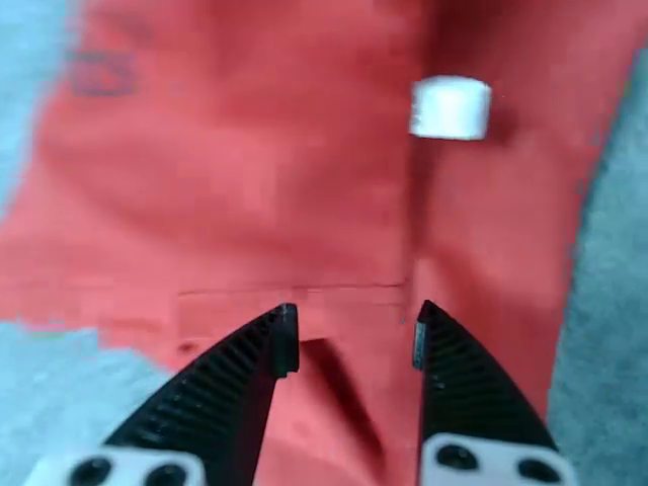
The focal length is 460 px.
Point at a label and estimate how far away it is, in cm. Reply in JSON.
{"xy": [451, 107], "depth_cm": 14.8}
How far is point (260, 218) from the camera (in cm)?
15.8
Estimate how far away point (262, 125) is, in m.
0.154
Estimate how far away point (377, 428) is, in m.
0.165
